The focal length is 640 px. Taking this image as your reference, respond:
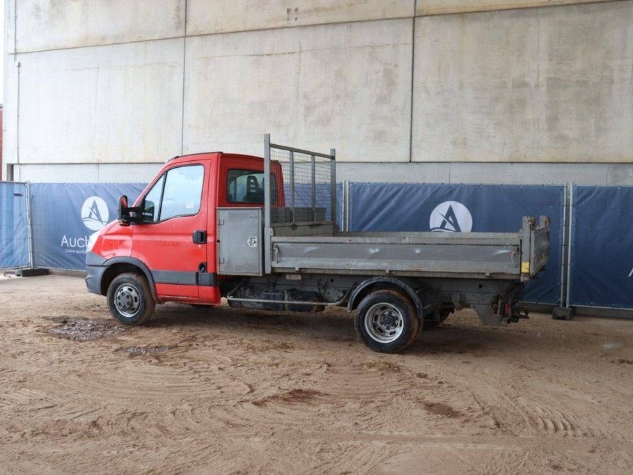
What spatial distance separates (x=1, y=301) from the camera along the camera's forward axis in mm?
11628

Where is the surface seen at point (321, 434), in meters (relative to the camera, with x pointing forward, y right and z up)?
(5.19, 0.04, -1.59)

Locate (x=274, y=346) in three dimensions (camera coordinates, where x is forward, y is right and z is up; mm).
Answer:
(8305, -541, -1409)

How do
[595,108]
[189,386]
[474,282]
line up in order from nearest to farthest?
[189,386] → [474,282] → [595,108]

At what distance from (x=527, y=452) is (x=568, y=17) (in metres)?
9.34

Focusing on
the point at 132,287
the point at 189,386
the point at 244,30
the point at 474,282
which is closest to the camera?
the point at 189,386

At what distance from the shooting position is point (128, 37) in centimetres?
1540

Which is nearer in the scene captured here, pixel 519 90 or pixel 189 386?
pixel 189 386

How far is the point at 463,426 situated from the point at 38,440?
3418 mm

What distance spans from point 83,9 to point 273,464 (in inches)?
575

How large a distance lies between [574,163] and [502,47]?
255 centimetres

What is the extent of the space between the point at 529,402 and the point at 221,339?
4205 mm

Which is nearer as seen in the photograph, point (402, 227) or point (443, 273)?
point (443, 273)

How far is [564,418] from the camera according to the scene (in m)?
5.63

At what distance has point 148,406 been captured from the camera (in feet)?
19.1

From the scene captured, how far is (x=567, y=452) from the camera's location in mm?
4864

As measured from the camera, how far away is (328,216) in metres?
10.3

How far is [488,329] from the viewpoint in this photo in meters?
9.61

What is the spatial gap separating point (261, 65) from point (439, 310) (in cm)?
782

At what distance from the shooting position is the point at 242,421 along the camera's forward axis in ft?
18.0

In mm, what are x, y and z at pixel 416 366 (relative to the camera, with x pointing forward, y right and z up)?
(7267, 1130, -1457)

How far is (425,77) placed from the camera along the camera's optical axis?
41.3ft

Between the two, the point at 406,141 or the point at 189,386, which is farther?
the point at 406,141
